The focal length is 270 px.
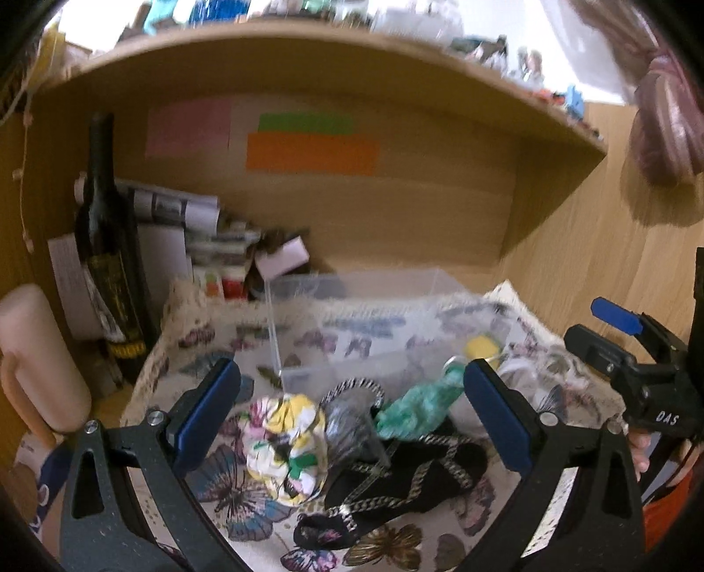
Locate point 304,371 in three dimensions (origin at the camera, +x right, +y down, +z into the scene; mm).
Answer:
(-38, 69, 205)

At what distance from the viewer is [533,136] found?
35.8 cm

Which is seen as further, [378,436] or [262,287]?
[262,287]

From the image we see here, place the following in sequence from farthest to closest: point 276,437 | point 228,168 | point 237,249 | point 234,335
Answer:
point 228,168 > point 234,335 > point 237,249 > point 276,437

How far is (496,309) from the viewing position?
44.4cm

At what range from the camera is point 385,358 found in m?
0.228

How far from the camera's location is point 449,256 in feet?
1.717

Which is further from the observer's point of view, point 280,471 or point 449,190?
point 449,190

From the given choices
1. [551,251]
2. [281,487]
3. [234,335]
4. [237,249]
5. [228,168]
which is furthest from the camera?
[551,251]

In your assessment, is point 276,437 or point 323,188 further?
point 323,188

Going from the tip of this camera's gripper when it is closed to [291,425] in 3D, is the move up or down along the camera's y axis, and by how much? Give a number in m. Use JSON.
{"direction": "down", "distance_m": 0.067}

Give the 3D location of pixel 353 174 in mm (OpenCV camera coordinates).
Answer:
(2, -176, 408)

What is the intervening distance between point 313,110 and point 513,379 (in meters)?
0.420

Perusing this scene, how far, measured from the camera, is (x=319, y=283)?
1.166 feet

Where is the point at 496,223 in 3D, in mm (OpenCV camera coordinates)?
(309, -130, 513)

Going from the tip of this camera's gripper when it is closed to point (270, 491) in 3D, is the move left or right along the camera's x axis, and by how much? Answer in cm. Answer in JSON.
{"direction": "left", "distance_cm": 6.0}

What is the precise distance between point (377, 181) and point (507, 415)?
1.353 ft

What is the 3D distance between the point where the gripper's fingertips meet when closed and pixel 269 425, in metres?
0.104

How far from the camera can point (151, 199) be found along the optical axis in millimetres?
230

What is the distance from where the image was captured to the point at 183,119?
294 mm

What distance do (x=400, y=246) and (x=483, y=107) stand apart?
285 millimetres

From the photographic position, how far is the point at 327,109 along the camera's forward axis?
0.349 m

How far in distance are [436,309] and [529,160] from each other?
37.4cm

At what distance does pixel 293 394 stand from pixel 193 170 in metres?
0.353

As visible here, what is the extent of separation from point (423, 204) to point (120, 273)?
460mm

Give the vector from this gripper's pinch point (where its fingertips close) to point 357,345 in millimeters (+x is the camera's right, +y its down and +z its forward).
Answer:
(7, 44, 212)

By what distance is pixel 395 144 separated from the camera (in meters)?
0.399
